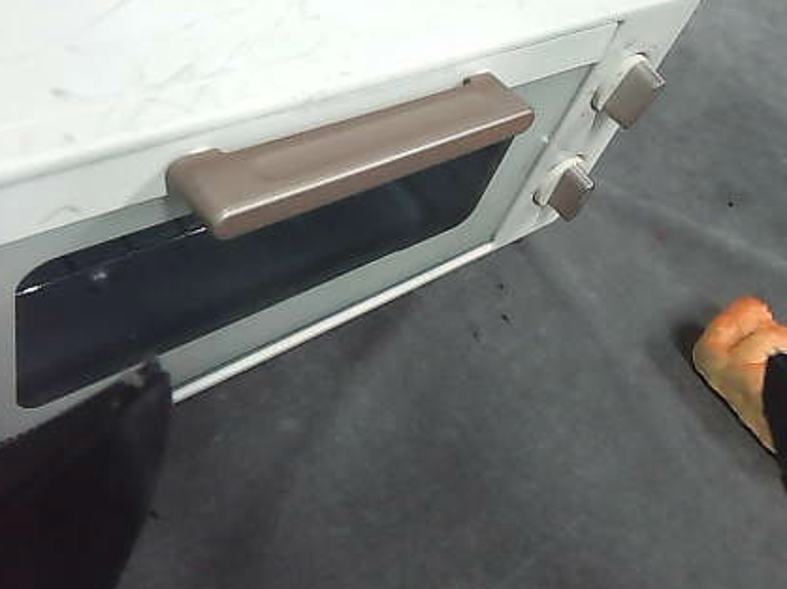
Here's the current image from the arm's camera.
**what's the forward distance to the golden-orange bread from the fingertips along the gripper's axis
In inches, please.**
12.8 in.

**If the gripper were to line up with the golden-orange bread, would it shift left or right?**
Right.

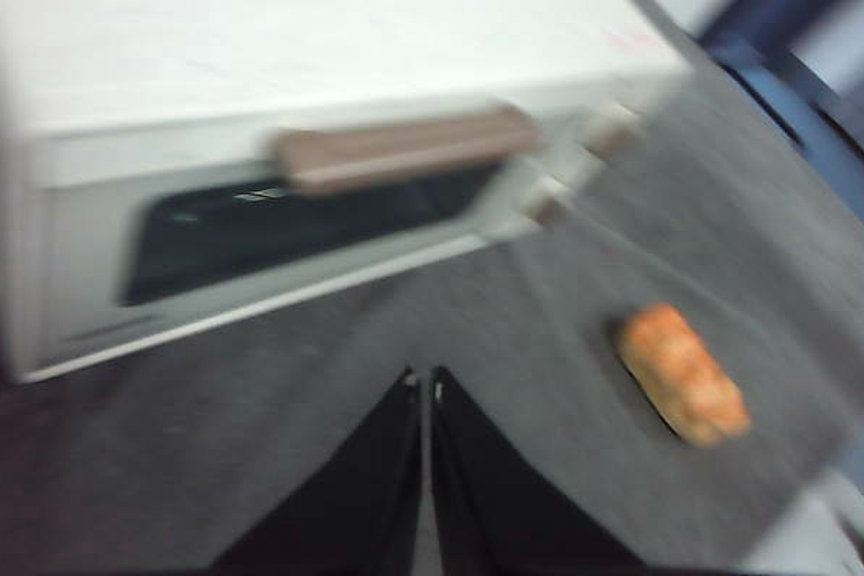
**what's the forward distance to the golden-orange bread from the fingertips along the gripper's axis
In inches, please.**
12.2 in.

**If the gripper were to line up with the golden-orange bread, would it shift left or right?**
Right.

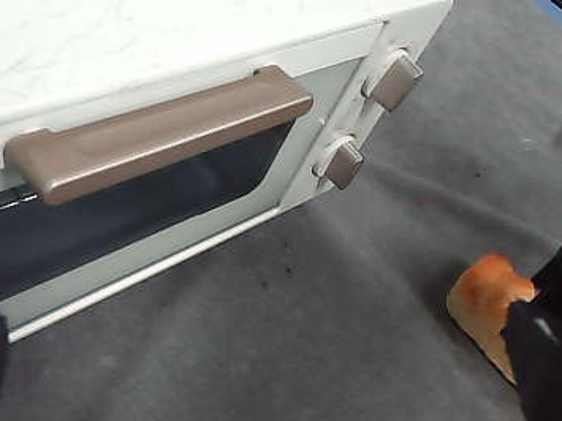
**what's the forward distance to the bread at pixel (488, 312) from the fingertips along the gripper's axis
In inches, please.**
12.5 in.

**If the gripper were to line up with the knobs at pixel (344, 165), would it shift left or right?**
Right.

